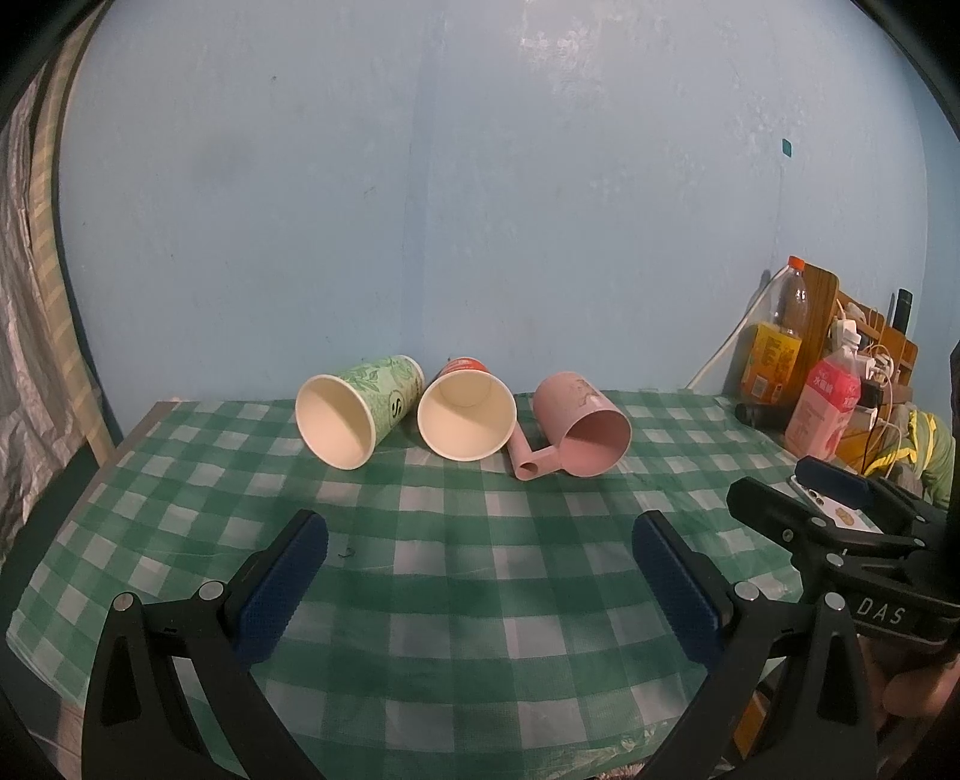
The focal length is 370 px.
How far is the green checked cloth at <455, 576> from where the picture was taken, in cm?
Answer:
22.9 cm
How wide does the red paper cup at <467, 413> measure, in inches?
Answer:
3.6 in
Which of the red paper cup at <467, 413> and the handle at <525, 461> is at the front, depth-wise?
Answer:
the handle
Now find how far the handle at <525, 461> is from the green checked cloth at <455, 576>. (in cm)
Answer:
12.5 cm
